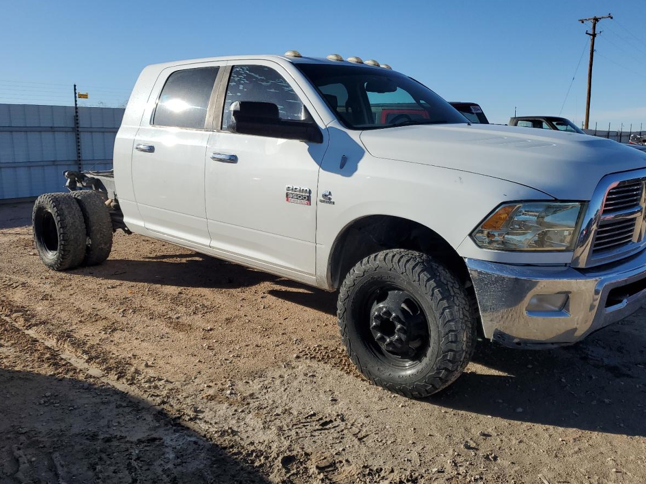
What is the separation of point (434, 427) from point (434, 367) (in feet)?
1.03

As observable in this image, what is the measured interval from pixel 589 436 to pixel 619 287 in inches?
31.6

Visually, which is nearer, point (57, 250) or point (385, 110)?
point (385, 110)

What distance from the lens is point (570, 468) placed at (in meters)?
2.71

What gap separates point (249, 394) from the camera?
338 cm

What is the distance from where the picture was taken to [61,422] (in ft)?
9.85

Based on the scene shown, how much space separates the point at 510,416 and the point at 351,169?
5.57 feet

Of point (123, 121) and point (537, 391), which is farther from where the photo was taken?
point (123, 121)

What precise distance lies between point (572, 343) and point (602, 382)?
0.82 m

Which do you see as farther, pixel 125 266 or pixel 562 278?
pixel 125 266

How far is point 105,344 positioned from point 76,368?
0.43 metres

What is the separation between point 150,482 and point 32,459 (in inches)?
23.6

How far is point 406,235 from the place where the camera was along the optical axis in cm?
367

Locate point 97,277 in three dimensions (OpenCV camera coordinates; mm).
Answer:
(-2313, 359, 5916)

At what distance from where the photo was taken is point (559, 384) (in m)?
3.59

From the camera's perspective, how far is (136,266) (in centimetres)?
644

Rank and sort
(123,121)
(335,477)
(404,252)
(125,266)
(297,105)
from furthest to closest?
(125,266), (123,121), (297,105), (404,252), (335,477)

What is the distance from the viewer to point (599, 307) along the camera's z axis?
2.93 m

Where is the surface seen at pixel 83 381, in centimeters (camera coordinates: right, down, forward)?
(-144, 84, 349)

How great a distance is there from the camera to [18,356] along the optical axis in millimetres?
3855

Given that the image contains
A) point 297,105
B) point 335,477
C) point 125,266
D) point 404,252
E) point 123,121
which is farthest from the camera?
point 125,266

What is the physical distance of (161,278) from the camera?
5.95m

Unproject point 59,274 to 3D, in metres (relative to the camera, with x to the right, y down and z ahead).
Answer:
(-2.72, 0.34, 5.95)
